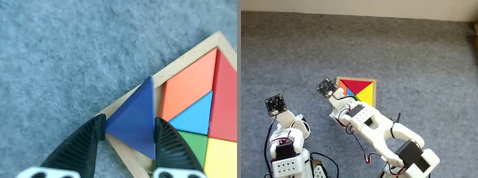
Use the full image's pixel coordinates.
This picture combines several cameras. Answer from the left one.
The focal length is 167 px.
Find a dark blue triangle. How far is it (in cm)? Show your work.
Position in the image: (134, 118)
Endpoints: (109, 118), (154, 117)
Size in the image = √((154 - 109)² + (118 - 117)²) = 45 px
Real size ≈ 3.0 cm
Depth = focal length · real size / size in the image = 167 · 3.0 / 45 = 11.1 cm
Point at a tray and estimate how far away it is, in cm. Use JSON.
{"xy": [189, 59], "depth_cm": 12.8}
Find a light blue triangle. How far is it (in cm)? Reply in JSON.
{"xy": [196, 117], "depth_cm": 12.4}
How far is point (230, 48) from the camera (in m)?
0.132
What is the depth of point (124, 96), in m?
0.123
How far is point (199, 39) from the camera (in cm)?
13.9
